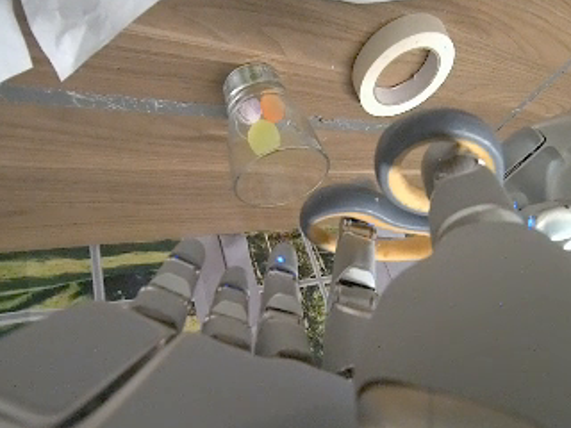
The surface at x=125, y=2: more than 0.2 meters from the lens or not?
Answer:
Yep.
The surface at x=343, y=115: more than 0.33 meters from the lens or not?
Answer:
Yep.
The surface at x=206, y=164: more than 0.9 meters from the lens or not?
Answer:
Nope.
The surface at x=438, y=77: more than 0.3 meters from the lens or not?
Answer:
Yep.
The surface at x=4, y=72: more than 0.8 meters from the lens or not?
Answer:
Nope.
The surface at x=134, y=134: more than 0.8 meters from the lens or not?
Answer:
Nope.
